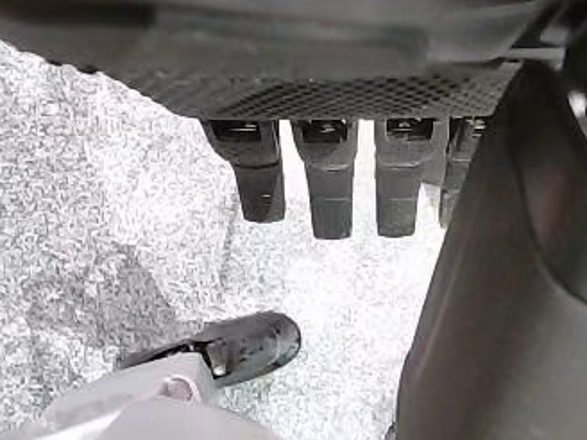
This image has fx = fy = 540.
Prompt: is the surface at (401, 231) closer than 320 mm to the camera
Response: Yes.

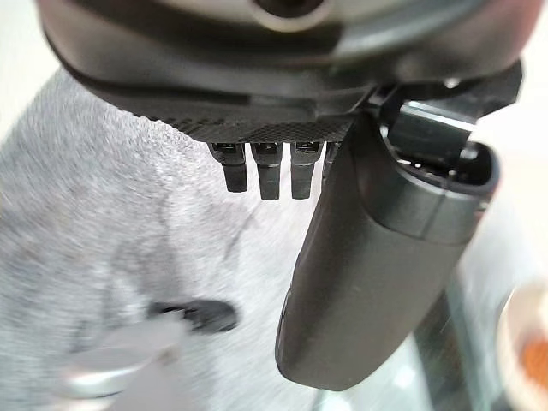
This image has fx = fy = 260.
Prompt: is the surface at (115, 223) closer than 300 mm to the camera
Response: No.

